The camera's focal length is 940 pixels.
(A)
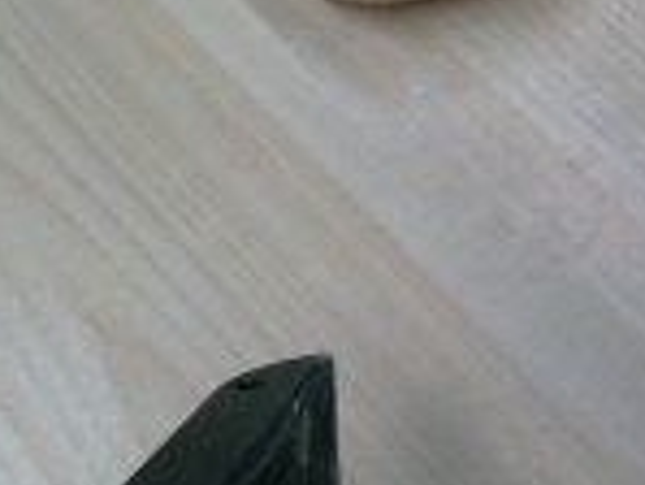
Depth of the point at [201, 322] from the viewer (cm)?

14.3cm.

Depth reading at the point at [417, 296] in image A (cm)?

13.6cm.

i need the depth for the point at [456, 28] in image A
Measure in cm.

15.4cm.

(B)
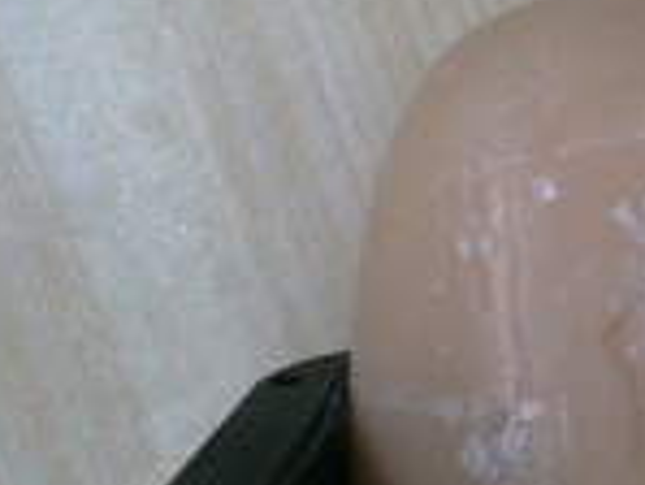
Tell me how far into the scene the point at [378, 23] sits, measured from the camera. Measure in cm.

11.0cm.

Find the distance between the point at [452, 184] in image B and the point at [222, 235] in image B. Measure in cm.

4.4cm.

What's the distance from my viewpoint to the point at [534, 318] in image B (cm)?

6.8cm.

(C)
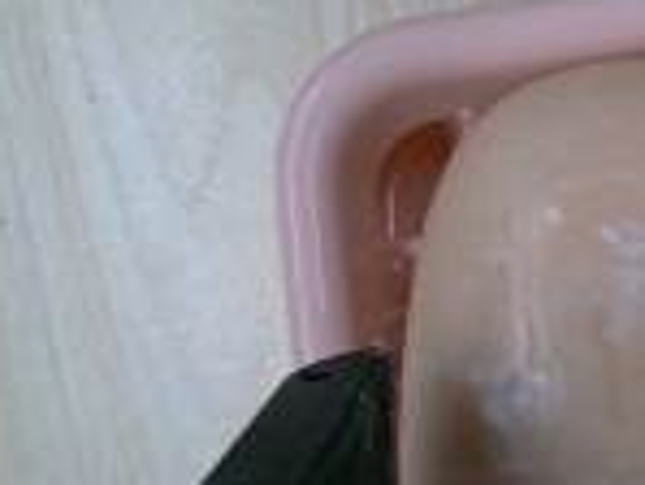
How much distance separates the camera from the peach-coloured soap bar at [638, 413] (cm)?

8.3cm.

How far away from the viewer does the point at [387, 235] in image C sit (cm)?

12.5cm.

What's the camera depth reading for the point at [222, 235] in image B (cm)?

11.3cm.

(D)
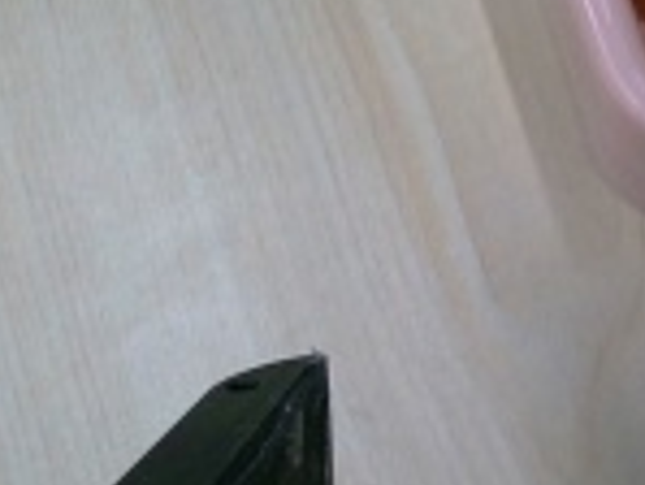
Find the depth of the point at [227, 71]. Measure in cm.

18.3cm.

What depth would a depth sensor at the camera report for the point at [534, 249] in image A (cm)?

13.5cm.

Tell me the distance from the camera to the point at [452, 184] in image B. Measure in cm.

7.4cm.

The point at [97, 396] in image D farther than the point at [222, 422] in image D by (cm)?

9.2cm.

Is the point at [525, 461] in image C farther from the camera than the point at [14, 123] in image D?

No.

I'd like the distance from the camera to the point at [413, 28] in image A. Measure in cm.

15.6cm.

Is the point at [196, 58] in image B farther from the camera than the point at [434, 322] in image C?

Yes.

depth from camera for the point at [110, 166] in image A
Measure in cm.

15.9cm.

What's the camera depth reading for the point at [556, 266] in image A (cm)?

13.3cm.

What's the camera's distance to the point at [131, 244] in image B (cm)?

11.6cm.

